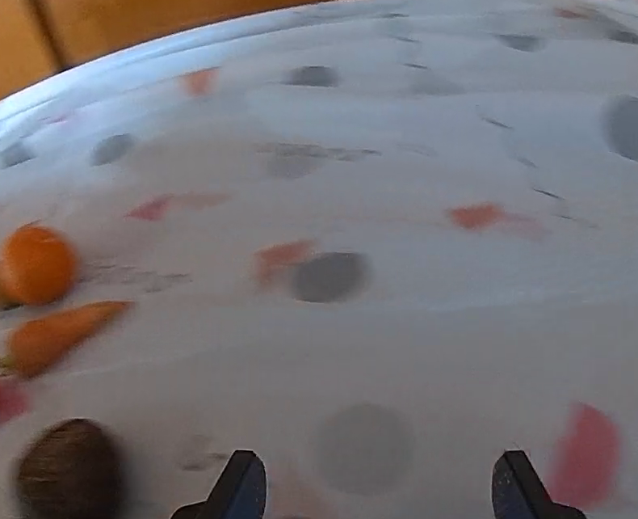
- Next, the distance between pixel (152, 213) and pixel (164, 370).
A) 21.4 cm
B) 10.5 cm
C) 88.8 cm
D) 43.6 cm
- B)
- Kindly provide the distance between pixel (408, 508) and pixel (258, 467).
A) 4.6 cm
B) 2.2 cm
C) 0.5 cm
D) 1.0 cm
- A)
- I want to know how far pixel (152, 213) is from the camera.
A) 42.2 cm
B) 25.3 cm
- B)
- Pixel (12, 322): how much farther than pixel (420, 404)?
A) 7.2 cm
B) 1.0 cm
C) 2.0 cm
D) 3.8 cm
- A)
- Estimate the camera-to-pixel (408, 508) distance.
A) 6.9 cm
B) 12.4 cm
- B)
